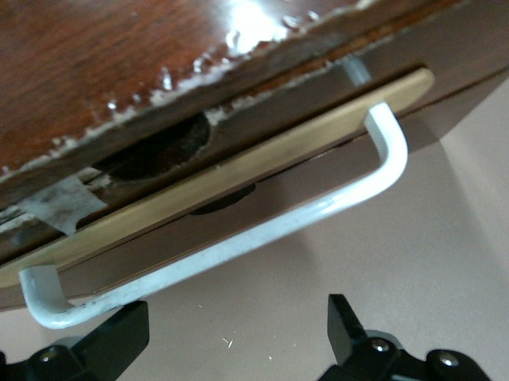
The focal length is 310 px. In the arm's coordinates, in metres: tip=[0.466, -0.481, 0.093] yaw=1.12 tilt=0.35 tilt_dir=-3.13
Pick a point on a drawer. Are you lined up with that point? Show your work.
Drawer: pixel (239, 168)
Spot straight below the gripper: (264, 292)
Error right in the image ~ 0.014 m (measured parallel to the ground, though from here the point appears left of the landing spot)
Error up in the image ~ 0.061 m
Image right, in the arm's axes = (cos(yaw), sin(yaw)) = (cos(1.12), sin(1.12)) = (0.436, 0.900)
Image up, in the arm's axes = (-sin(yaw), cos(yaw)) = (-0.900, 0.436)
Move = error right * image right + error up * image up = 0.014 * (0.436, 0.900) + 0.061 * (-0.900, 0.436) = (-0.049, 0.039) m
Goal = tip + move = (0.466, -0.481) + (-0.049, 0.039) = (0.417, -0.442) m
Length of the move = sqrt((-0.049)**2 + 0.039**2) = 0.063 m
Lined up (within 0.02 m)? 0.063 >= 0.02, so no
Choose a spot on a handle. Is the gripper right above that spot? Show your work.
Handle: pixel (239, 239)
Spot straight below the gripper: (264, 292)
Error right in the image ~ 0.014 m (measured parallel to the ground, though from here the point appears left of the landing spot)
Error up in the image ~ 0.033 m
Image right, in the arm's axes = (cos(yaw), sin(yaw)) = (cos(1.12), sin(1.12)) = (0.436, 0.900)
Image up, in the arm's axes = (-sin(yaw), cos(yaw)) = (-0.900, 0.436)
Move = error right * image right + error up * image up = 0.014 * (0.436, 0.900) + 0.033 * (-0.900, 0.436) = (-0.024, 0.027) m
Goal = tip + move = (0.466, -0.481) + (-0.024, 0.027) = (0.442, -0.454) m
Length of the move = sqrt((-0.024)**2 + 0.027**2) = 0.036 m
Lined up (within 0.02 m)? 0.036 >= 0.02, so no
